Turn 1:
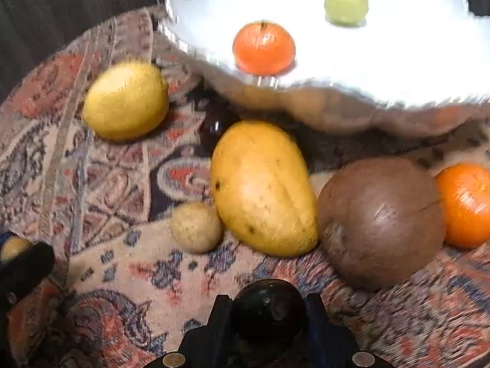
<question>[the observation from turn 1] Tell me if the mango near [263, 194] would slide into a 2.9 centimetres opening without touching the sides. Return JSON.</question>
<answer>{"result": false}</answer>
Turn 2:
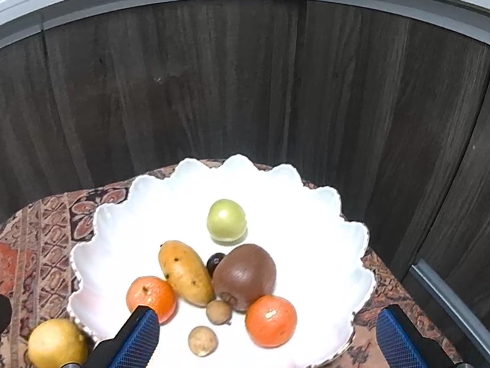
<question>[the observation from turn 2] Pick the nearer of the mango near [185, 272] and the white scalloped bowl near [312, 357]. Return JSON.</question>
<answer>{"result": "white scalloped bowl"}</answer>
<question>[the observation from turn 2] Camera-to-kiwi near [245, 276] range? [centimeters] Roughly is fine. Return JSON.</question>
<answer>{"result_cm": 26}</answer>
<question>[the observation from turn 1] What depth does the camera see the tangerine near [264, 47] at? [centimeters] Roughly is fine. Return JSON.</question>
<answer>{"result_cm": 19}</answer>
